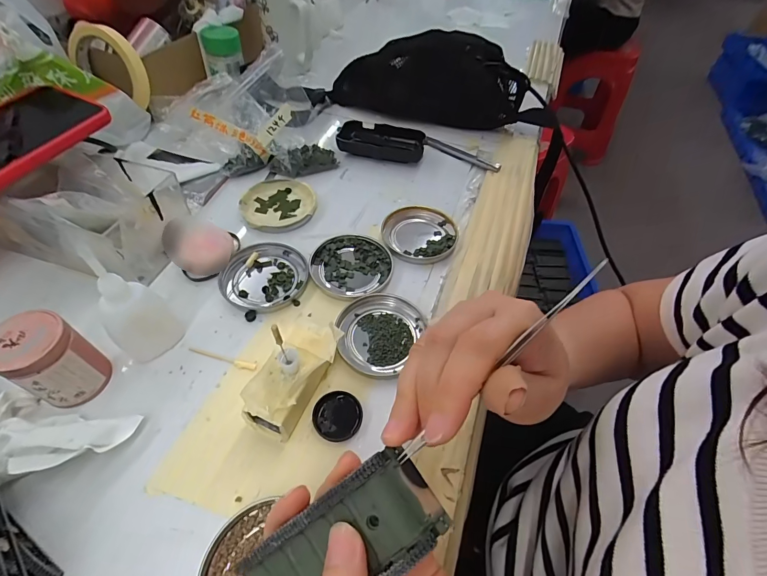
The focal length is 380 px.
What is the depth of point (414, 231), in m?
0.396
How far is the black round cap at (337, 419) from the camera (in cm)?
28.1
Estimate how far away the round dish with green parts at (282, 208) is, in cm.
41.8
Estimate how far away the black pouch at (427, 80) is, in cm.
53.7
